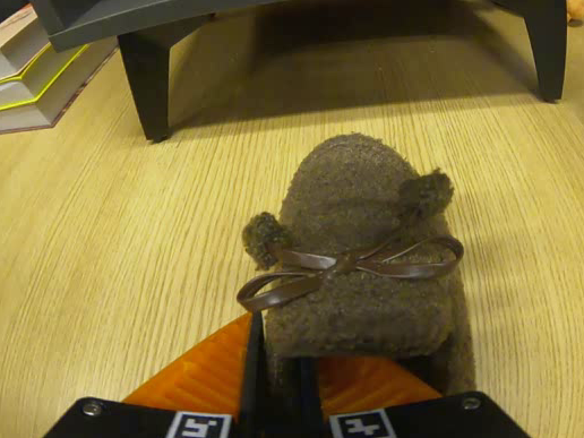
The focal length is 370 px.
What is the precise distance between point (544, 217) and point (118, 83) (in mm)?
397

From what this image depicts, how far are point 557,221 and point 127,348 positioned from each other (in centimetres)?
23.9

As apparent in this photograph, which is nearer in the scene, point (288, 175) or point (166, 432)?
point (166, 432)

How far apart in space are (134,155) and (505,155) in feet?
0.847

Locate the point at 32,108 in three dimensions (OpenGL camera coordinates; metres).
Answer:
(-0.261, 0.118, -0.290)

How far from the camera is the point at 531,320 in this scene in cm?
14.2

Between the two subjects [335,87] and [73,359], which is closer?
[73,359]

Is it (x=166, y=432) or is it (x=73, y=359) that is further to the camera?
(x=73, y=359)

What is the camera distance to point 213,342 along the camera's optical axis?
0.125 m

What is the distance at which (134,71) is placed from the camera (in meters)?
0.216

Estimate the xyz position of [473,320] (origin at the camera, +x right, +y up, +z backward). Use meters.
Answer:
(0.082, -0.056, -0.150)

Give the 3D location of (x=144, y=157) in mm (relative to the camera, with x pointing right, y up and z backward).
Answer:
(-108, 49, -253)

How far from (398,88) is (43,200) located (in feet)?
0.962

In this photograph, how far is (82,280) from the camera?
0.649ft

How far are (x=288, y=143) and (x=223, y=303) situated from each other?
0.406ft

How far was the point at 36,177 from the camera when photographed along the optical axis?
0.267 meters

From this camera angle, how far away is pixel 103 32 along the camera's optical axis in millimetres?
163

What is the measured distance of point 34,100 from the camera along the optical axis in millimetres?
282

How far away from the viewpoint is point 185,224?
211 millimetres

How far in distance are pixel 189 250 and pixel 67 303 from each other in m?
0.088

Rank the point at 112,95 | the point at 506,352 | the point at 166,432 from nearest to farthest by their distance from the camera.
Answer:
1. the point at 166,432
2. the point at 506,352
3. the point at 112,95

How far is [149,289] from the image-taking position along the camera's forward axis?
0.188 m

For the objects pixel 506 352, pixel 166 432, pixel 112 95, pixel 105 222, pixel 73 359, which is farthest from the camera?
pixel 112 95
